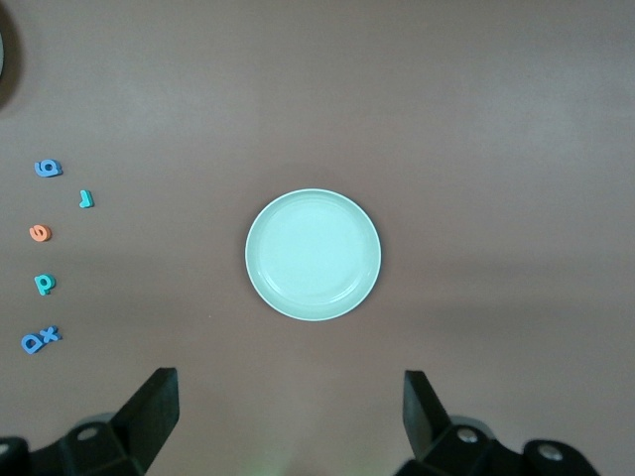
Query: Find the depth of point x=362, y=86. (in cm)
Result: Its depth is about 54 centimeters.
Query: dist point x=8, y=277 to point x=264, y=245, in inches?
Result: It's about 16 inches.
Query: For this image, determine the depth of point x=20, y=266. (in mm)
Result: Looks like 602 millimeters.
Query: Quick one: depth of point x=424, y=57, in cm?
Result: Estimated at 53 centimeters.
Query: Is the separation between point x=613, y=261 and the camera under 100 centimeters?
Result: yes
